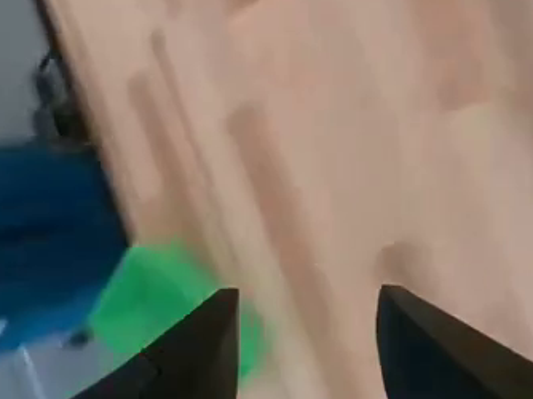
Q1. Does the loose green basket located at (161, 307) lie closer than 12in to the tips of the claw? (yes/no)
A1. No.

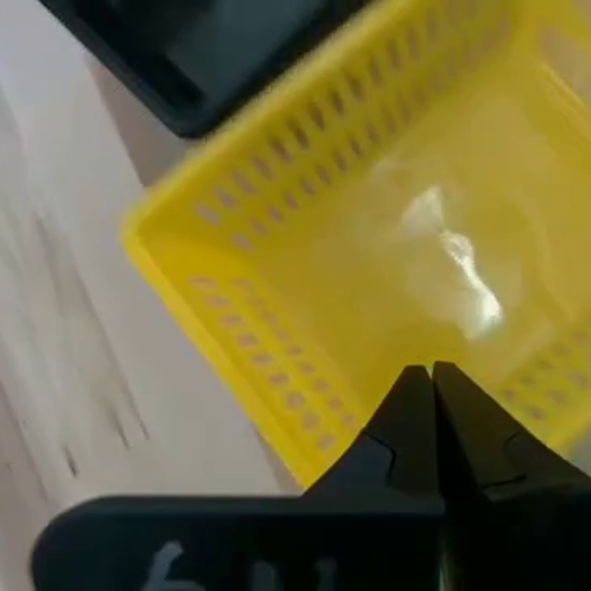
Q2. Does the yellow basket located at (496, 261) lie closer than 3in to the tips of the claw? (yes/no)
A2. No.

